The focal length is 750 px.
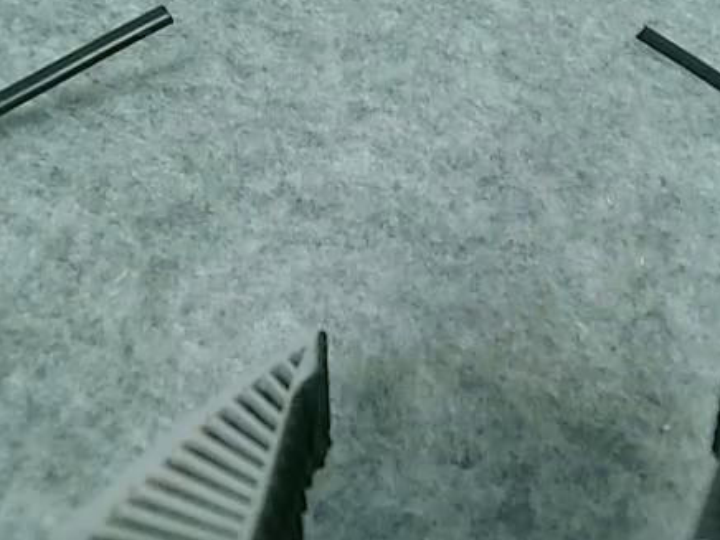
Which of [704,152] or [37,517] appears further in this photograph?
[704,152]

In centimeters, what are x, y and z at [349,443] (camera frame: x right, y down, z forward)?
(-0.2, 3.4, 14.9)

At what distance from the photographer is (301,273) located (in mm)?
157

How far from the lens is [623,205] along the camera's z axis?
0.604ft

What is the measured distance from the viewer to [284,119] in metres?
0.168

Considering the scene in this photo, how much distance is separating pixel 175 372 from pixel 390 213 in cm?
5.7

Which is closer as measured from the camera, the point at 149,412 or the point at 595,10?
the point at 149,412

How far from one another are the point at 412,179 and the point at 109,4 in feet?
0.261

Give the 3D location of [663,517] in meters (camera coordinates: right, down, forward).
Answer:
(0.064, 0.052, 0.161)

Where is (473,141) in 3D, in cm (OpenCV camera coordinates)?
(2.8, -3.1, 18.0)

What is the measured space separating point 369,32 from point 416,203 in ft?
0.157

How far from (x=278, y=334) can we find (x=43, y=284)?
0.045 meters

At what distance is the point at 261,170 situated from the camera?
6.39 inches

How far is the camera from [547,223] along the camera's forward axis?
17.6 cm

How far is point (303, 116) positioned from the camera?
0.557 feet

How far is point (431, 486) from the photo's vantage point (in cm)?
15.0

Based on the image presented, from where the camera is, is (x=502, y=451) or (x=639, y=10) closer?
(x=502, y=451)

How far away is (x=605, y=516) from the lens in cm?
15.8

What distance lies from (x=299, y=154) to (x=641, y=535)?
109 millimetres

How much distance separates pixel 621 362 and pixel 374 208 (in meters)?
0.066

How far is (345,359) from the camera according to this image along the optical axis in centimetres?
15.3
